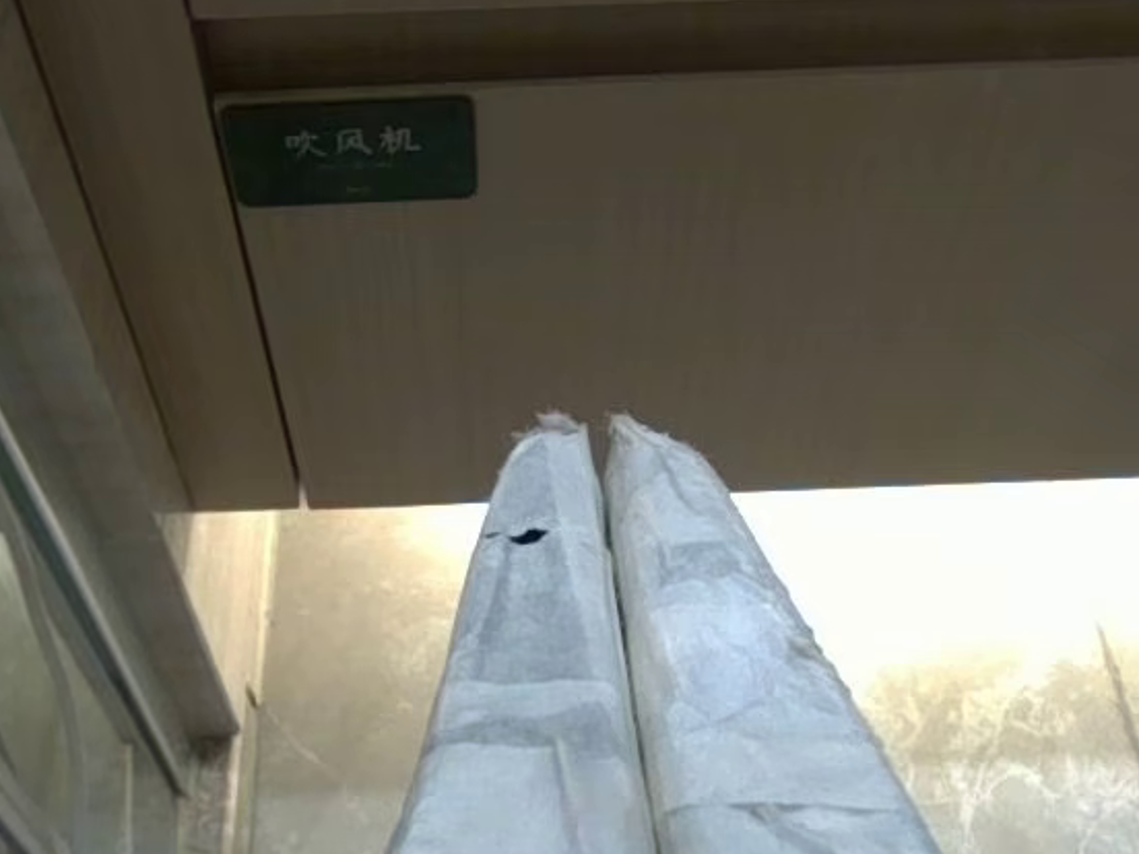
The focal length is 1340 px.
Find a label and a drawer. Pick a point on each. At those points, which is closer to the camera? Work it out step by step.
Label: pixel (347, 149), depth ≈ 55.0 cm
Drawer: pixel (1014, 271), depth ≈ 61.5 cm
Comparison: 55.0 < 61.5
Answer: label
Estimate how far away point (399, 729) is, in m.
0.922
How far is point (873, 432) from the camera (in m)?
0.709
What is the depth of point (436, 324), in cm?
63.8
